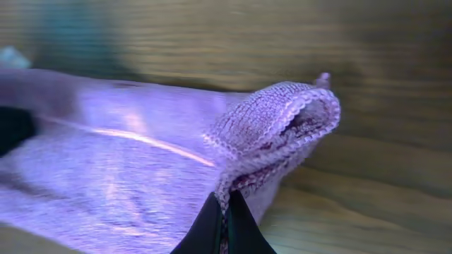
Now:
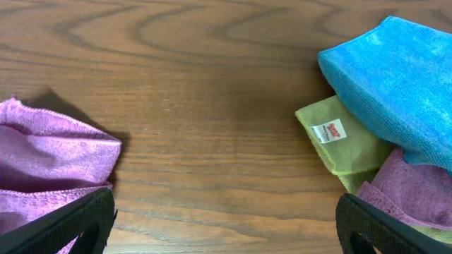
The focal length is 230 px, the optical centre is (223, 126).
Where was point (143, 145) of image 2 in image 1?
[200, 63]
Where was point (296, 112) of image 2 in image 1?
out of view
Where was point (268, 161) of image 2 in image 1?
[409, 92]
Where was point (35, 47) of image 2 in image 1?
out of view
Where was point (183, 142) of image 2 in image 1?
[258, 58]
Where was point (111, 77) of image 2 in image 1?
out of view
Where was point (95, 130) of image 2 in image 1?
moved
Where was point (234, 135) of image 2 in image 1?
[344, 47]
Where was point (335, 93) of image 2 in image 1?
out of view
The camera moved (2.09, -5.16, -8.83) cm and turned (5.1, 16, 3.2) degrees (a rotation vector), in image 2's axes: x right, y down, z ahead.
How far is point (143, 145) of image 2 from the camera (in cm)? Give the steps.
Same point in image 1: (200, 63)
Lens distortion: small
Corrected for the turn = (200, 63) rotated by (-5.1, -16, -3.2) degrees = (129, 84)
Shift in y = 84 - 145 = -61 px
Pixels from centre = 84 - 126 = -42 px
Depth = (focal length × move down - pixels from centre × move ahead) / shift = (230 × (-5.16) - (-42) × (-8.83)) / (-61) = (-1186.8 - 370.86) / (-61) = -1557.66 / (-61) = 25.5 cm
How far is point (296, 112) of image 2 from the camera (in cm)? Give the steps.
Same point in image 1: out of view, so can't triangulate
Depth ≈ 25.8 cm
